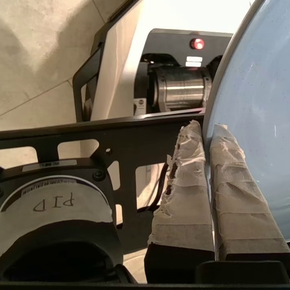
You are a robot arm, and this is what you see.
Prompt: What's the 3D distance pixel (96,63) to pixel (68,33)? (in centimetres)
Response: Roughly 23.2 cm.

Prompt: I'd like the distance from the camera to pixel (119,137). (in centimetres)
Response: Roughly 23.9 cm from the viewpoint.

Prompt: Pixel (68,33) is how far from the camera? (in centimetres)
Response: 78.1 cm.

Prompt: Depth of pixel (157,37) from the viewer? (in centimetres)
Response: It's 60.2 cm away.

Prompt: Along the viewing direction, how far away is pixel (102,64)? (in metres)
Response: Depth: 0.616 m.

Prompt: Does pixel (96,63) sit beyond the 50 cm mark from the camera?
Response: Yes

